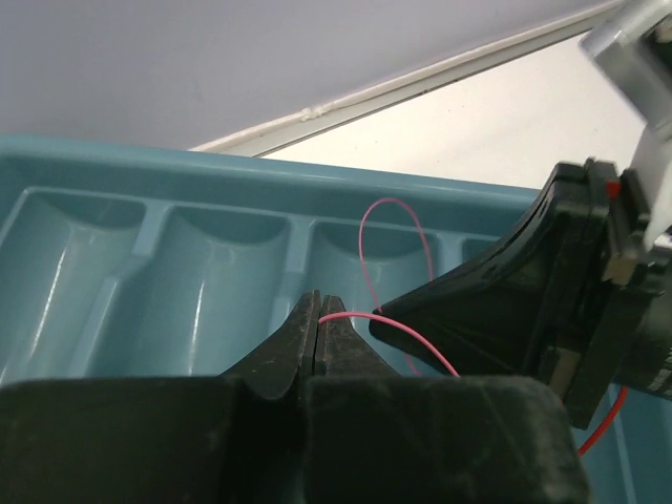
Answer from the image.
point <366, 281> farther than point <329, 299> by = 22.3 cm
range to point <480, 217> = 31.1 cm
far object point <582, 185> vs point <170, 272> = Point <170, 272>
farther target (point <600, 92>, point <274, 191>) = Point <600, 92>
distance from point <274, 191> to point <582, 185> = 21.7 cm
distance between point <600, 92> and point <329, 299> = 51.6 cm
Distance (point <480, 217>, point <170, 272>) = 25.0 cm
